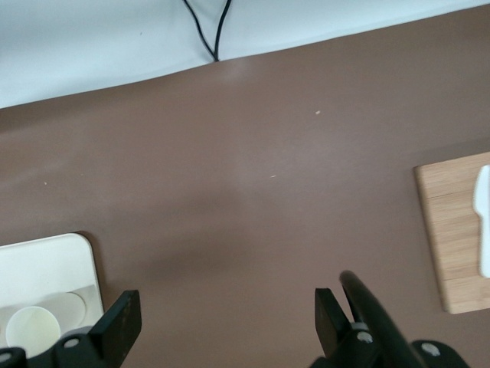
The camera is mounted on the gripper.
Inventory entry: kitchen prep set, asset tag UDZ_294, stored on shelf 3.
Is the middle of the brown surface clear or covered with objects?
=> It is mostly clear, with only a few tiny specks.
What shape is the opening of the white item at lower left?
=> Round
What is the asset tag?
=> UDZ_294
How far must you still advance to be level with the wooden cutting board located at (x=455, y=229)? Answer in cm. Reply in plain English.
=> 29 cm along the approach axis.
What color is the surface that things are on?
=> Brown
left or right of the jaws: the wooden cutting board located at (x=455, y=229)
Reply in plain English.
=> For the wooden cutting board located at (x=455, y=229), it's right.
